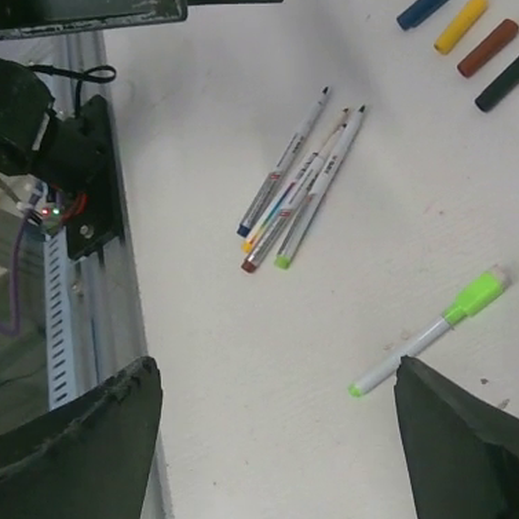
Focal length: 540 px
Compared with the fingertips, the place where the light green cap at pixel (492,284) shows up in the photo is higher.
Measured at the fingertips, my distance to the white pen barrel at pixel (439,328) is 7.4in.
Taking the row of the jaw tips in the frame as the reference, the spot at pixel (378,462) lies below it.
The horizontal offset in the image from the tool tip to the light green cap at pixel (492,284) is 4.6in to the right.
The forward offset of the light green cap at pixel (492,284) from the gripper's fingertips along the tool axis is 4.6in.
